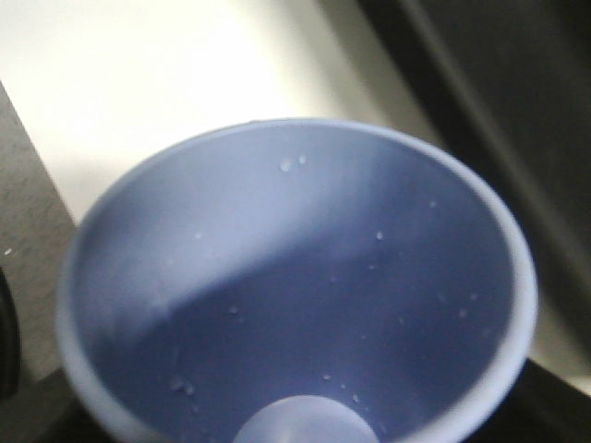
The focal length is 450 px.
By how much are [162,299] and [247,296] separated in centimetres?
3.1

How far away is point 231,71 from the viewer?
34.4 centimetres

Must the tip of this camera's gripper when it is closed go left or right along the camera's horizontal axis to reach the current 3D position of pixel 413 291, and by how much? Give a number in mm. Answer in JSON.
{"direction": "right", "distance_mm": 30}

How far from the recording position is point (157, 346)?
4.37 inches

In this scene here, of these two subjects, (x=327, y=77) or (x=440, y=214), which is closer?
(x=440, y=214)

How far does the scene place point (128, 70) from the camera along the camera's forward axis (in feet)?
1.22

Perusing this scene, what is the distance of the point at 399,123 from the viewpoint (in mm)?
311

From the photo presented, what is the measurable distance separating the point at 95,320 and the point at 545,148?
0.24m

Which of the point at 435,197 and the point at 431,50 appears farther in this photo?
the point at 431,50

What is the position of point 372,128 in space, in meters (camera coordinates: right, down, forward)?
(0.020, -0.023, 0.123)

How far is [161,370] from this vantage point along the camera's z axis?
3.21 inches

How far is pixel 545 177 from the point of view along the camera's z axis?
0.814ft

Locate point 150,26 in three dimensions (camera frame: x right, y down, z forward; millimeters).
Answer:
(-117, -146, 358)

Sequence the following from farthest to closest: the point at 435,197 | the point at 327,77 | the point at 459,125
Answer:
the point at 327,77 > the point at 459,125 > the point at 435,197

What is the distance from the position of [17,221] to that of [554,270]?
37.8cm

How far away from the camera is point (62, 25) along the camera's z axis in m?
0.38

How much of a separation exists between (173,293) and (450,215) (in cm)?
7.3

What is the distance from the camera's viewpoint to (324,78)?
1.061 ft

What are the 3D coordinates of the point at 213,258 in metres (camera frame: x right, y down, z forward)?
(-0.025, 0.014, 0.131)

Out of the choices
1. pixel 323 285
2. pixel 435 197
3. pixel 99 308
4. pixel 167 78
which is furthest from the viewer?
pixel 167 78

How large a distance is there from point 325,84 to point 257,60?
0.06 meters

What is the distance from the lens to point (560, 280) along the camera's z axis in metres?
0.24

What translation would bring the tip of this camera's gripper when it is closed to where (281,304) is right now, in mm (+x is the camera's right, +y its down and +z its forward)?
(-6, -2, 28)

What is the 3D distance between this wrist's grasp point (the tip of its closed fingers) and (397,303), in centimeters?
2.9

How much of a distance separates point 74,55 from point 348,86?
0.24 metres

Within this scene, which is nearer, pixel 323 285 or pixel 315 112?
pixel 323 285

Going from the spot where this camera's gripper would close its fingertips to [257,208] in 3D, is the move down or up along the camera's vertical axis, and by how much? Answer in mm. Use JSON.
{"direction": "up", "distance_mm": 33}
